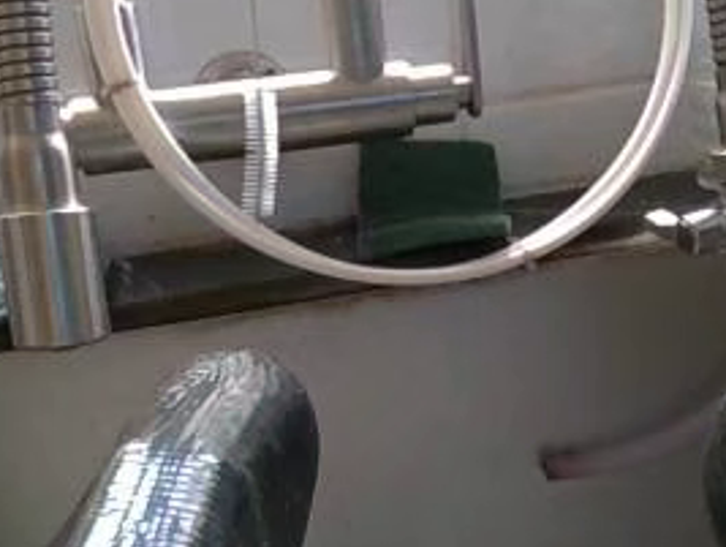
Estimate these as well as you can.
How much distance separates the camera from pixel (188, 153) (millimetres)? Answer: roughly 445 mm
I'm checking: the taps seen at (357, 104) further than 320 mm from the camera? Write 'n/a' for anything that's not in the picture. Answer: yes
